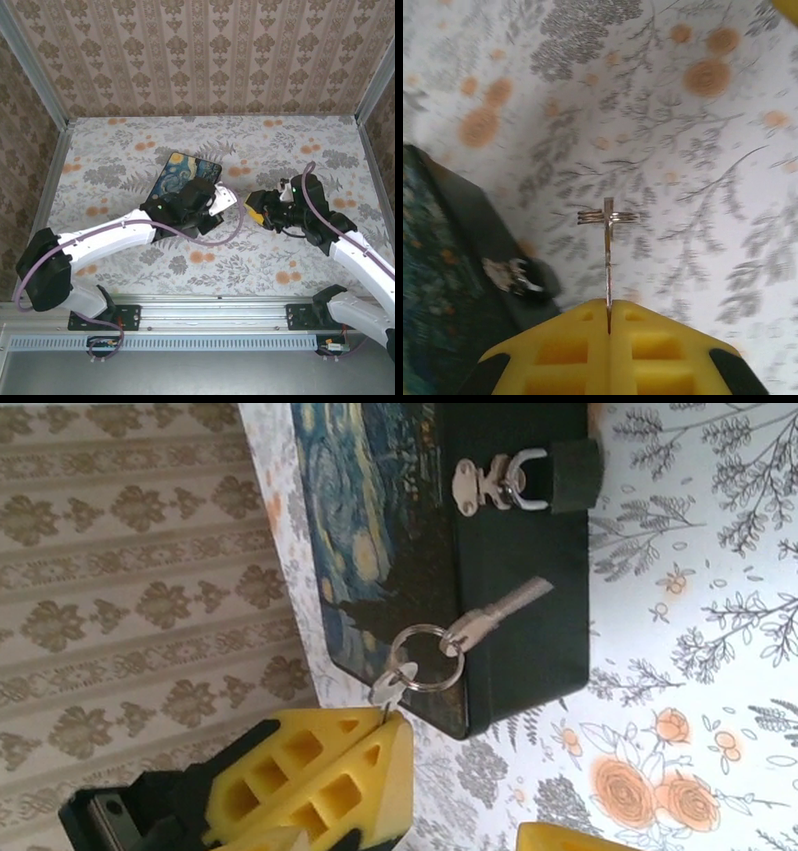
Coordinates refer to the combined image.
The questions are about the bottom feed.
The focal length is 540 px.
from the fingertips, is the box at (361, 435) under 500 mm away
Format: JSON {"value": true}
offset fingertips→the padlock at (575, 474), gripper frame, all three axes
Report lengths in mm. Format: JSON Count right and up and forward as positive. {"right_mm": 78, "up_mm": 37, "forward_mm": 185}
